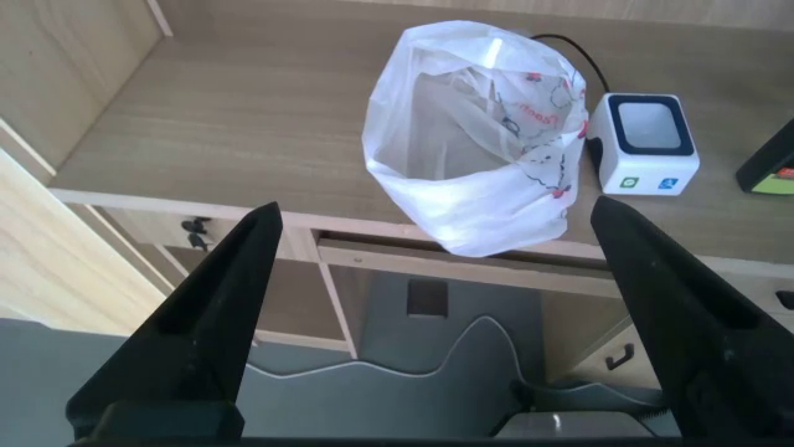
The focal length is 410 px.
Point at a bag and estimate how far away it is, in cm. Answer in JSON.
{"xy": [475, 126], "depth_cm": 54.3}
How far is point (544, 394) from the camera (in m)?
1.020
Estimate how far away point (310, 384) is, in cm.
105.6
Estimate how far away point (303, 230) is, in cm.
52.6
